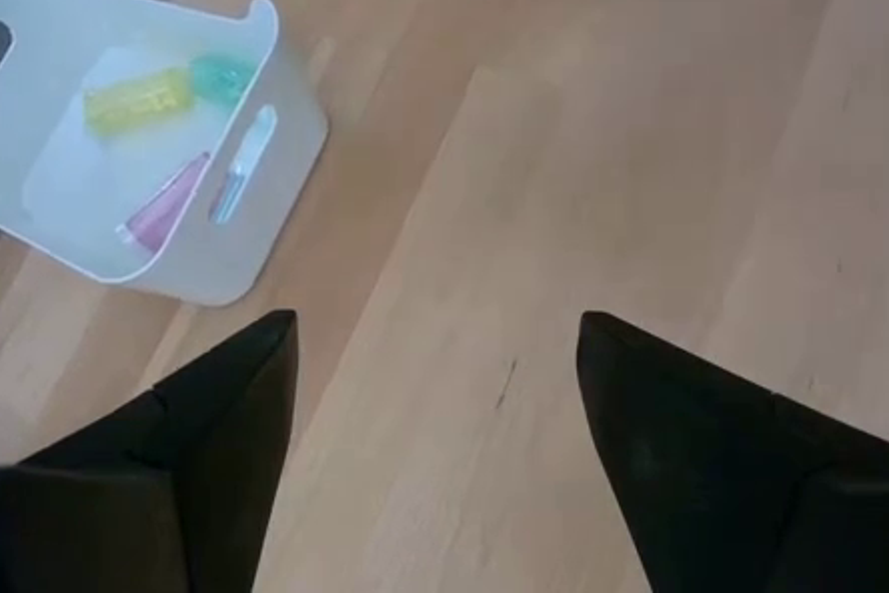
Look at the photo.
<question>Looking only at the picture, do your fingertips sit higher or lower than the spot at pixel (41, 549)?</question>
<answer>Higher</answer>
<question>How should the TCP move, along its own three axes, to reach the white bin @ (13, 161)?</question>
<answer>21.6 centimetres left, 2.8 centimetres down, 26.0 centimetres forward</answer>
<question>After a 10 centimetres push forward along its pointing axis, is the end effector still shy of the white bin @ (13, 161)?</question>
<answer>Yes</answer>
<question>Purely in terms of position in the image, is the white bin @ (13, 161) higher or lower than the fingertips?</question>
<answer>Higher</answer>
